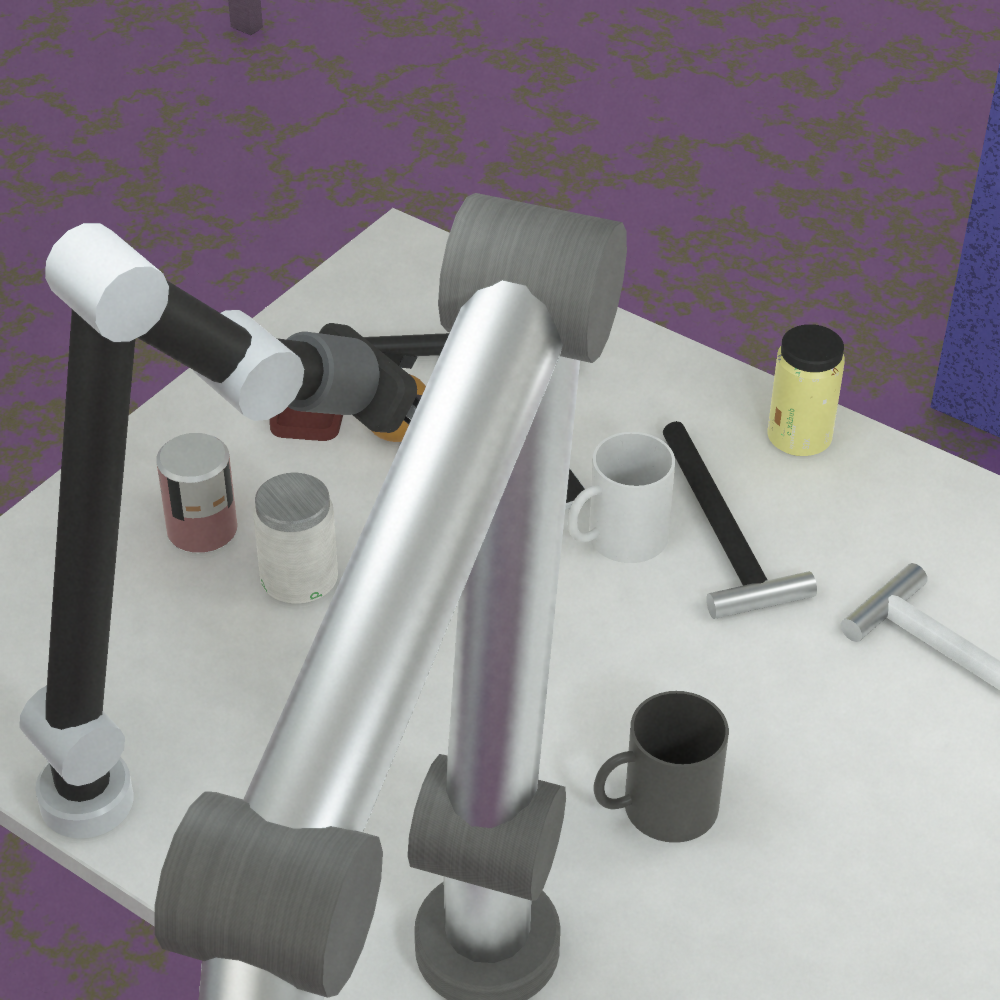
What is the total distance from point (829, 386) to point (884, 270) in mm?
1875

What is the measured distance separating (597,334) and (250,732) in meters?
0.743

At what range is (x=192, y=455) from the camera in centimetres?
210.6

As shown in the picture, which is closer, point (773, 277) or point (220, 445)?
point (220, 445)

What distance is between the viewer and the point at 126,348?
5.259ft

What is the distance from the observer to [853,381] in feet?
12.365

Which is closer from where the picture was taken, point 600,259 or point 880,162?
point 600,259

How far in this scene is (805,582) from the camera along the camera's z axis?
82.72 inches

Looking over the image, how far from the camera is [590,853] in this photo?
1.888 m

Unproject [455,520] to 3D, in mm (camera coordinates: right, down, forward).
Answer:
(-28, 13, 1294)

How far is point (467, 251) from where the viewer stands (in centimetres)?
137.2

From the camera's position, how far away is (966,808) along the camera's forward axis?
6.325 ft

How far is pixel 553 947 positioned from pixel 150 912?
1.200 feet

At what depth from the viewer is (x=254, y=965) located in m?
1.184

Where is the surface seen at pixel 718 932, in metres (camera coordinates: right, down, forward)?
(0.193, 0.382, 1.828)

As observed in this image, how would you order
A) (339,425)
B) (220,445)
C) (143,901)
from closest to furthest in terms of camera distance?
(143,901) < (220,445) < (339,425)

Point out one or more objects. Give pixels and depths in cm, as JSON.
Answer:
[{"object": "can", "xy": [197, 492], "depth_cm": 209.4}, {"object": "mug", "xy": [628, 509], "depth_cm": 210.0}]

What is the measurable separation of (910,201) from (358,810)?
125.29 inches
